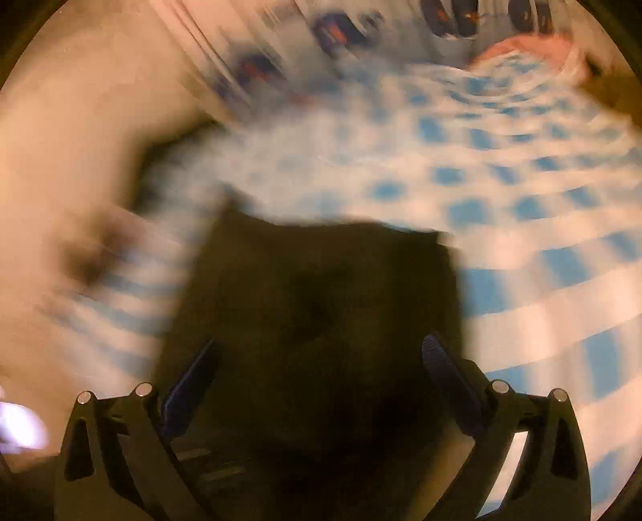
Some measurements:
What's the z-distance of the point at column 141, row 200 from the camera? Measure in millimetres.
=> 831
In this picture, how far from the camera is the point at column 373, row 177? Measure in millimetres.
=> 486
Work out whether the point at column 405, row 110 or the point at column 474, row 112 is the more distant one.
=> point at column 405, row 110
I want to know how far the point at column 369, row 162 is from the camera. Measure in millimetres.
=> 523
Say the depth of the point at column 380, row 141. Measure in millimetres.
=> 537
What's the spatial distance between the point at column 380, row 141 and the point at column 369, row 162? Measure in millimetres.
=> 77
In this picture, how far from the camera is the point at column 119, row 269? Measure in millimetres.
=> 651
